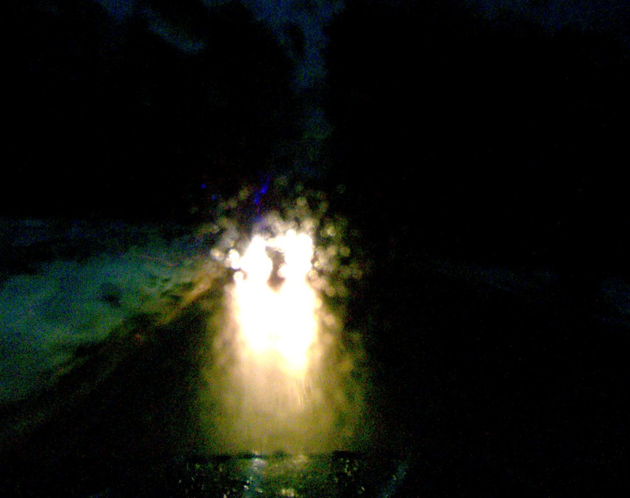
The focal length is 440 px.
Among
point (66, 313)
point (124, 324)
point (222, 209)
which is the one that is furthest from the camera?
point (222, 209)

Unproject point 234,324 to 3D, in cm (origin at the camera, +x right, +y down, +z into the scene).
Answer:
(-146, 130, 759)

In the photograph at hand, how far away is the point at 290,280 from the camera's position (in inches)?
538

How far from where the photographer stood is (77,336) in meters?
5.24

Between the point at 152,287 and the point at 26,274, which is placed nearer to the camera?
the point at 26,274

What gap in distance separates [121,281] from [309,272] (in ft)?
27.2

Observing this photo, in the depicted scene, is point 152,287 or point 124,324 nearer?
point 124,324

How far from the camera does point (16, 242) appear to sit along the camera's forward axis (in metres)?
9.81

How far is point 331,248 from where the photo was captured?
101 ft

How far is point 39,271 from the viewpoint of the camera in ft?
22.9

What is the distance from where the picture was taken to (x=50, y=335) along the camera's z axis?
503 centimetres

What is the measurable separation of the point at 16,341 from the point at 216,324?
344 centimetres

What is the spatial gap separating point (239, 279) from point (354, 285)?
12.4 feet

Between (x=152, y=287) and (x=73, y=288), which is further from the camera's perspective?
(x=152, y=287)

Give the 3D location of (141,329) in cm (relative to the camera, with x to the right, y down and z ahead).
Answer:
(-270, 122, 653)

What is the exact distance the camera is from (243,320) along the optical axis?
787 cm

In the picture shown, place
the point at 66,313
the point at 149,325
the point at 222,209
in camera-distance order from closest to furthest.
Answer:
1. the point at 66,313
2. the point at 149,325
3. the point at 222,209

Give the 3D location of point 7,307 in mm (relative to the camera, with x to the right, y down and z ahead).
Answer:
(-3978, 756, 5263)

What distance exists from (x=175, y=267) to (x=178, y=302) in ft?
12.1

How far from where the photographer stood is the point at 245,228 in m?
36.2

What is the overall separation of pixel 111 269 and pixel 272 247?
7150 mm

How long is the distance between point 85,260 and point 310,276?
7549 mm

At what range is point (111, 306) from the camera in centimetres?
674
